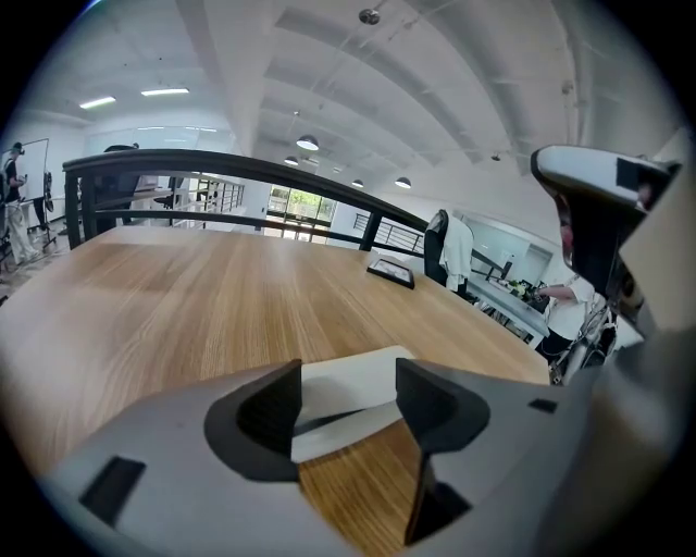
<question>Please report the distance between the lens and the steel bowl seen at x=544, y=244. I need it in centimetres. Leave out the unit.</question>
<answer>not in the image</answer>
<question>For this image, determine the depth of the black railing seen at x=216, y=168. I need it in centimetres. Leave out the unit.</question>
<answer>42.3</answer>
